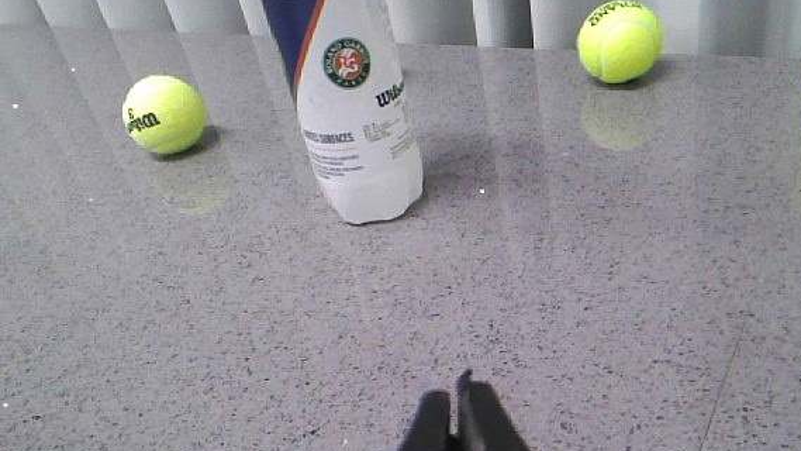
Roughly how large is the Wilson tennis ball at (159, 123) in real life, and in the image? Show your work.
True span ≈ 6.3 cm
Edge pixels: (148, 147), (181, 81)
Span in pixels = √((181 − 148)² + (147 − 81)²) = 74 px
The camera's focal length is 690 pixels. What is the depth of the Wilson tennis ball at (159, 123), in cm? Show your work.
Depth = focal length × true span / span in pixels = 690 × 6.3 / 74 = 58.7 cm
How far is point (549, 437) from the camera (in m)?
0.30
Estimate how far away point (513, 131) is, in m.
0.54
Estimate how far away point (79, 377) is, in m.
0.38
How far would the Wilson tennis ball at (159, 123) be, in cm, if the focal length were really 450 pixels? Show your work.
Depth = focal length × true span / span in pixels = 450 × 6.3 / 74 = 38.3 cm
